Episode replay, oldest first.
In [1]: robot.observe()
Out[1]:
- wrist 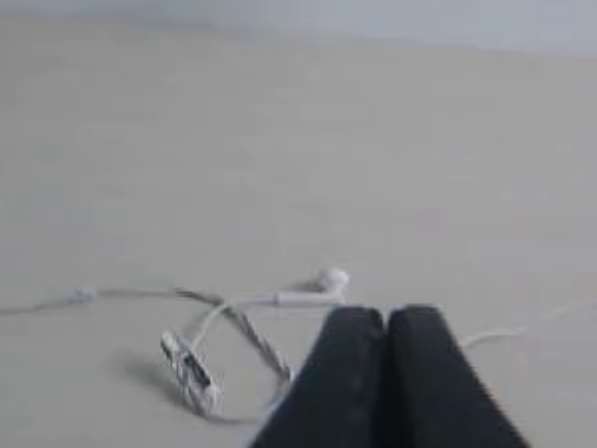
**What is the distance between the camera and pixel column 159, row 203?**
Around 0.528 m.

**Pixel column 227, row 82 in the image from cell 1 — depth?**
Maybe 0.652 m.

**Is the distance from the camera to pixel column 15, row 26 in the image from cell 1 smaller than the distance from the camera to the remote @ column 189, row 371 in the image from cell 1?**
No.

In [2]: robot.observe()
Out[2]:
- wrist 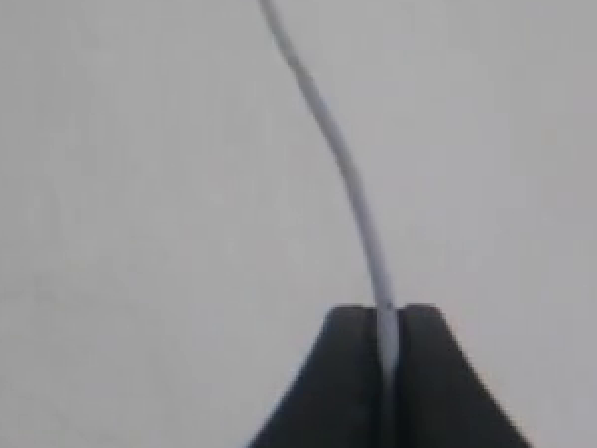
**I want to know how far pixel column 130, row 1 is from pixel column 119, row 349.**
The distance is about 0.080 m.

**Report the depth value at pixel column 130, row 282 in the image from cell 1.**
0.472 m.

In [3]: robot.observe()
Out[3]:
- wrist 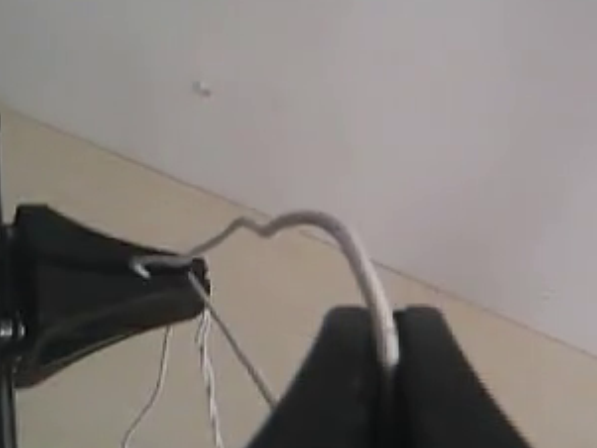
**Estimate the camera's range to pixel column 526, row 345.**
Approximately 0.852 m.

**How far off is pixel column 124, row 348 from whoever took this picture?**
Estimated at 0.822 m.

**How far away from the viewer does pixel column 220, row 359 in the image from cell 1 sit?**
It's about 0.428 m away.

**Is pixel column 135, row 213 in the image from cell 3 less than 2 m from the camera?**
Yes.

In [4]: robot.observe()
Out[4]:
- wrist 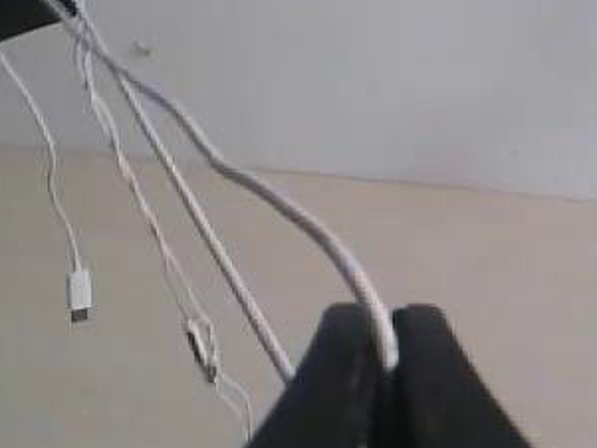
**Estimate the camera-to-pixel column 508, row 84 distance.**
Depth: 0.768 m.

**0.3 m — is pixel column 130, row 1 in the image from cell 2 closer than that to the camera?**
Yes.

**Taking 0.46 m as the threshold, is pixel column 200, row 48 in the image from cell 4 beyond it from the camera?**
Yes.

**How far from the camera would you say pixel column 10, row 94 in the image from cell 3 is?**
It's roughly 0.985 m from the lens.

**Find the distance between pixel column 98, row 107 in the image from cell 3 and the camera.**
That's 0.936 m.

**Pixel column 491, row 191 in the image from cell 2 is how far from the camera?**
Maybe 0.268 m.

